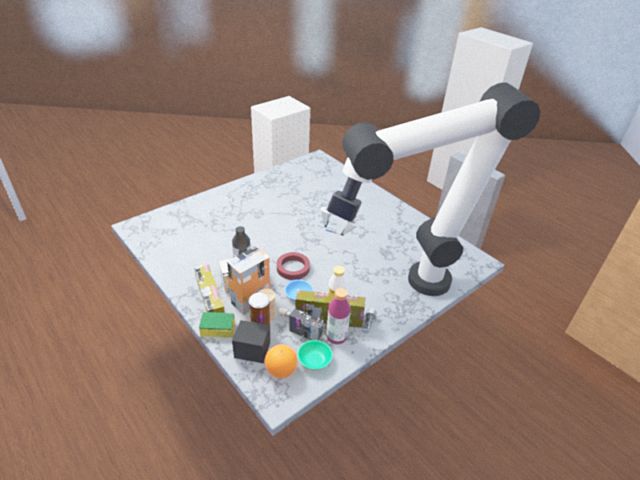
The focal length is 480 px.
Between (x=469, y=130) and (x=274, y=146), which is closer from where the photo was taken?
(x=469, y=130)

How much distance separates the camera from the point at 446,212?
1335 millimetres

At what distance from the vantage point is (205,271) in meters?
1.461

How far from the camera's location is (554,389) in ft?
6.607

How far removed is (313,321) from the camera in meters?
1.288

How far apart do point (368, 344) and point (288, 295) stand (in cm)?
27.6

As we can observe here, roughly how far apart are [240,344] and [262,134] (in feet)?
4.804

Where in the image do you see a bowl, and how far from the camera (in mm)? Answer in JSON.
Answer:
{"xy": [295, 286], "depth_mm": 1469}

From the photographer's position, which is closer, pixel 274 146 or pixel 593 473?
pixel 593 473

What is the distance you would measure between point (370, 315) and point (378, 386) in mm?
738

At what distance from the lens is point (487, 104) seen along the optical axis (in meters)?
1.157

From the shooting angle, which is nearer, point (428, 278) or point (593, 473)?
point (428, 278)

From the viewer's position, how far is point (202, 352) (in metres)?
2.082

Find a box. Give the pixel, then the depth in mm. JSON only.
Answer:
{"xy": [306, 325], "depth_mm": 1293}

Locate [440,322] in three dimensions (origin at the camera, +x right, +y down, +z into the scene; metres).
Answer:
(0.572, 0.394, 2.274)

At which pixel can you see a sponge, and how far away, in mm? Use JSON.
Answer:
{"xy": [217, 325], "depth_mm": 1301}

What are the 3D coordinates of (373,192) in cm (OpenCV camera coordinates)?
(21.3, -19.1, 191.4)

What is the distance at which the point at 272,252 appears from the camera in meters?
1.603

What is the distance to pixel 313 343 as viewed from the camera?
128.9 centimetres

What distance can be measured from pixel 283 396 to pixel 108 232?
191.3cm
